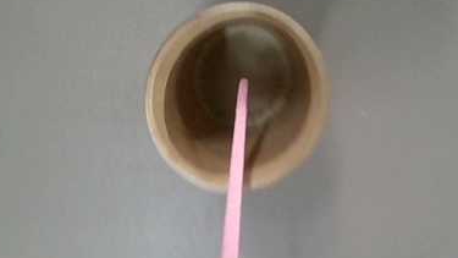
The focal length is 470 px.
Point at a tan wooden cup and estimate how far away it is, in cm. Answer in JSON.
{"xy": [233, 42], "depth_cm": 30.6}
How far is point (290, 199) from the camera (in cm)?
35.0
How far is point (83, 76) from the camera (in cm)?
32.1
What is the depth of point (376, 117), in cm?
33.3
